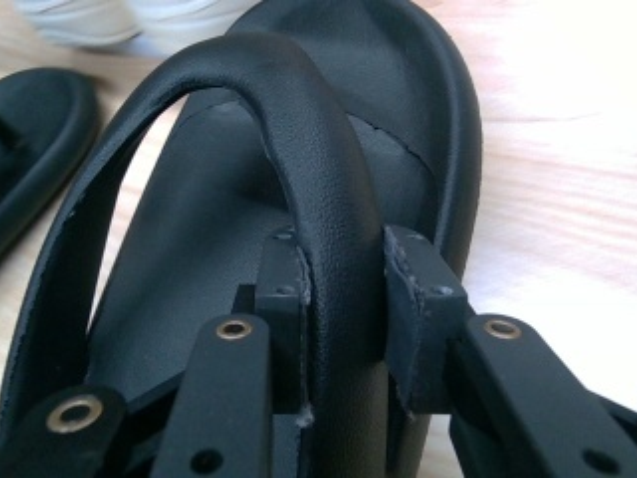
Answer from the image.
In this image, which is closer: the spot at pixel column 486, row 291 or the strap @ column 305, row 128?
The strap @ column 305, row 128
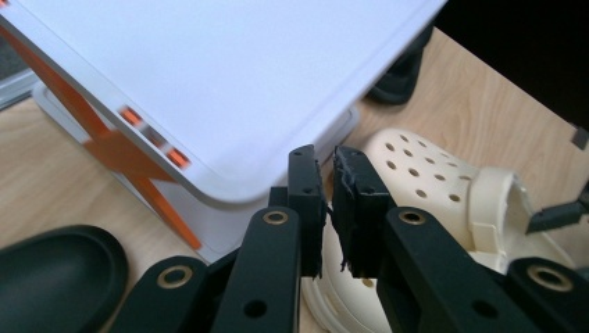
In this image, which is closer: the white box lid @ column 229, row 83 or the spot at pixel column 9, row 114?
The white box lid @ column 229, row 83
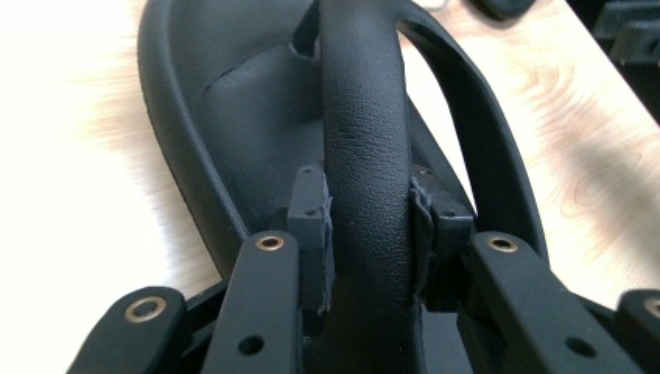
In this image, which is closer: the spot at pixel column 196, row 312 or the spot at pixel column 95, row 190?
The spot at pixel column 196, row 312
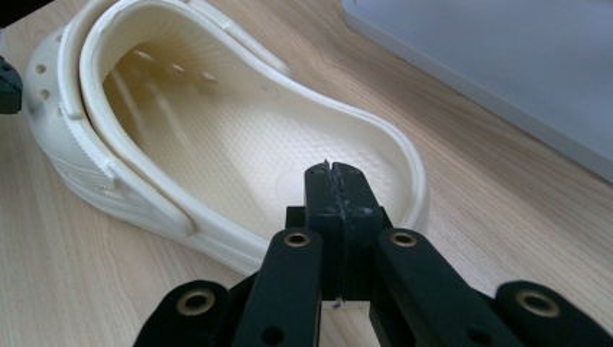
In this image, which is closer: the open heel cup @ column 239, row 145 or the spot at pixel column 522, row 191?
The spot at pixel column 522, row 191
